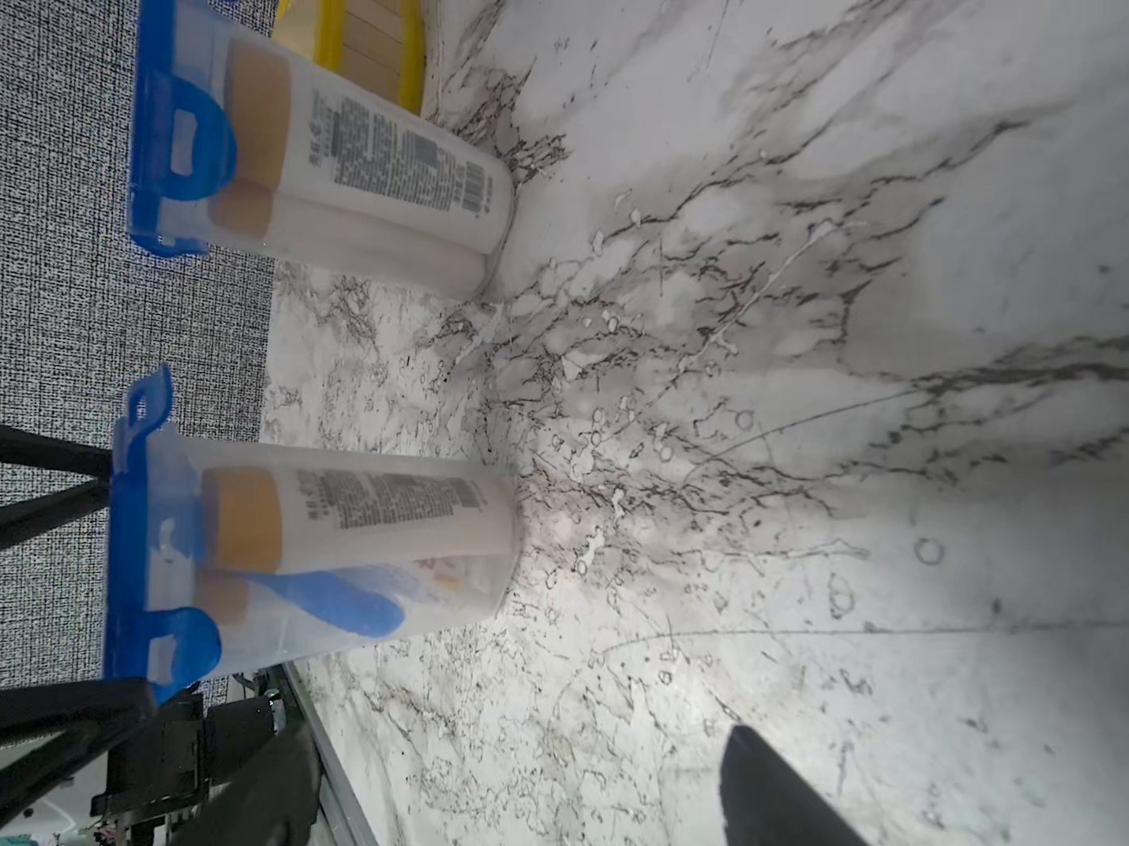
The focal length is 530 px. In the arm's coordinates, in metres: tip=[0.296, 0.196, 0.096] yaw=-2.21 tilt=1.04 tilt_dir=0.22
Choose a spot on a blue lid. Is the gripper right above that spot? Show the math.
Blue lid: pixel (162, 93)
Spot straight below the gripper: (768, 683)
Error right in the image ≈ -0.105 m
Error up in the image ≈ 0.163 m
Image right, in the arm's axes = (cos(yaw), sin(yaw)) = (cos(-2.21), sin(-2.21)) = (-0.597, -0.803)
Image up, in the arm's axes = (-sin(yaw), cos(yaw)) = (0.803, -0.597)
Move = error right × image right + error up × image up = -0.105 × (-0.597, -0.803) + 0.163 × (0.803, -0.597) = (0.194, -0.013) m
Goal = tip + move = (0.296, 0.196) + (0.194, -0.013) = (0.490, 0.183) m
Distance to move = √(0.194² + (-0.013)²) = 0.194 m
Lined up (within 0.02 m)? 0.194 ≥ 0.02, so no
